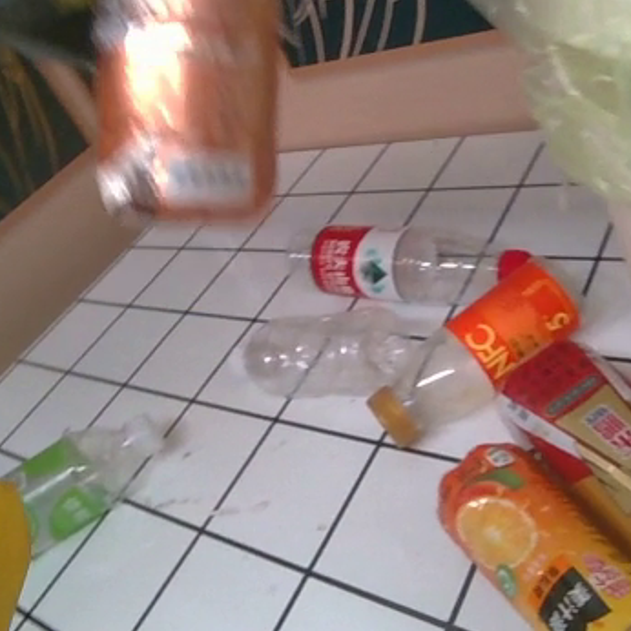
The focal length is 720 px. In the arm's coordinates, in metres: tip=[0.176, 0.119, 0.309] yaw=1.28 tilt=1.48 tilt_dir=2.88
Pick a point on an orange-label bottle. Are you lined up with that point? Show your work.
Orange-label bottle: pixel (535, 548)
Where the gripper would land if it went straight down: below the image
Gap right in the image ~ 0.000 m
Gap up in the image ~ 0.151 m
Image right, in the arm's axes = (cos(yaw), sin(yaw)) = (cos(1.28), sin(1.28)) = (0.287, 0.958)
Image up, in the arm's axes = (-sin(yaw), cos(yaw)) = (-0.958, 0.287)
Move = gap right * image right + gap up * image up = 0.000 * (0.287, 0.958) + 0.151 * (-0.958, 0.287) = (-0.145, 0.043) m
Target = tip + move = (0.176, 0.119) + (-0.145, 0.043) = (0.031, 0.162) m
Length of the move = sqrt((-0.145)**2 + 0.043**2) = 0.151 m
Lined up (within 0.02 m)? 0.151 >= 0.02, so no
